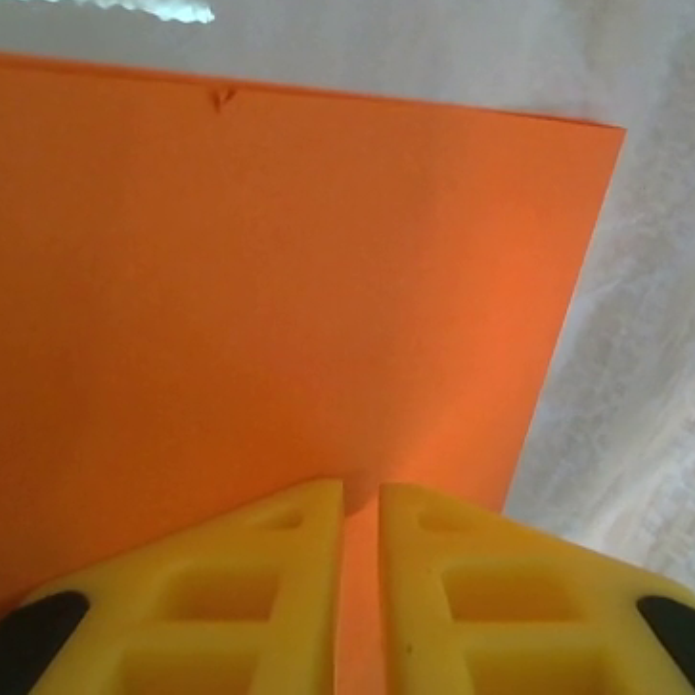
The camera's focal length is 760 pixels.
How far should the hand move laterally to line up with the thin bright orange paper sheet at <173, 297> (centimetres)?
1.6 centimetres left
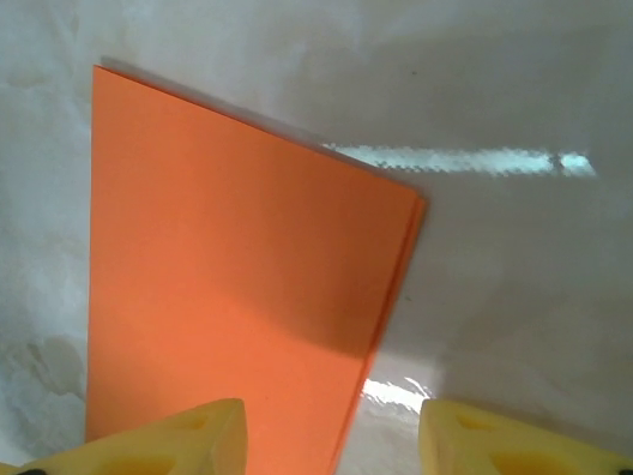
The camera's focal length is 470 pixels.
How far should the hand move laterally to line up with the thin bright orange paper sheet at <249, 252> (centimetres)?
2.0 centimetres left
